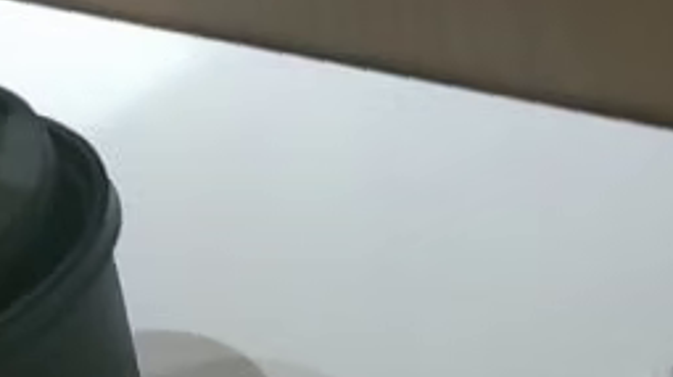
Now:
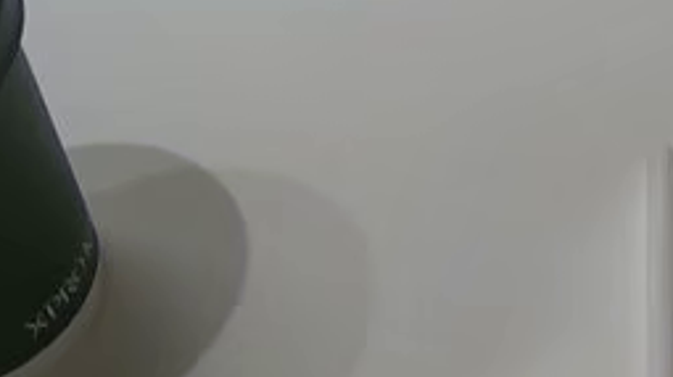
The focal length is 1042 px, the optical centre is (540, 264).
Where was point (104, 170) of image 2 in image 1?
[159, 354]
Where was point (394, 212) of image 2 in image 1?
out of view
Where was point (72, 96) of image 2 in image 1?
[137, 285]
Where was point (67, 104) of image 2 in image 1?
[131, 292]
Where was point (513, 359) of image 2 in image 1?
out of view
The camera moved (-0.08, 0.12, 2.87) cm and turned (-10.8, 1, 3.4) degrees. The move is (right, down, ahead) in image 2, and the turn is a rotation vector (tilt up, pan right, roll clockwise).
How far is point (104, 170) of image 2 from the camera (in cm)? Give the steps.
In image 1: (159, 354)
Lens distortion: small
Corrected for the turn = (159, 354) rotated by (10.8, -1, -3.4) degrees = (139, 180)
Parallax in x = 139 - 104 = 35 px
Pixels from centre = 139 - 540 = -401 px
Depth = (focal length × move right - pixels from centre × move ahead) / parallax = (1042 × (-0.08) - (-401) × 2.87) / 35 = (-83.36 - (-1150.87)) / 35 = 1067.51 / 35 = 30.5 cm
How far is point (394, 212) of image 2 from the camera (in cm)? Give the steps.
In image 1: out of view, so can't triangulate
Depth ≈ 28.7 cm
